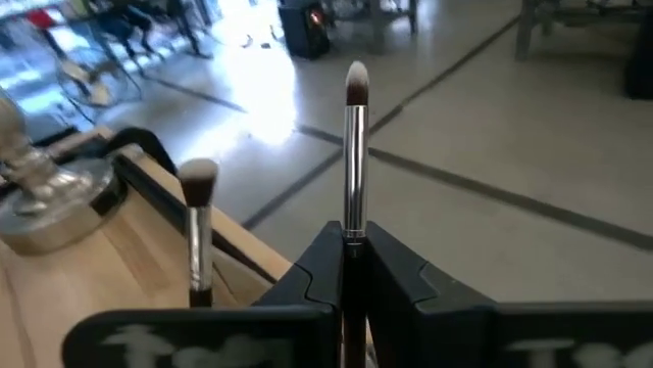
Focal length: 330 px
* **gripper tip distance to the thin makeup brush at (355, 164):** 2.7 cm
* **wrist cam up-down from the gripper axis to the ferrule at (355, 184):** 2.1 cm up
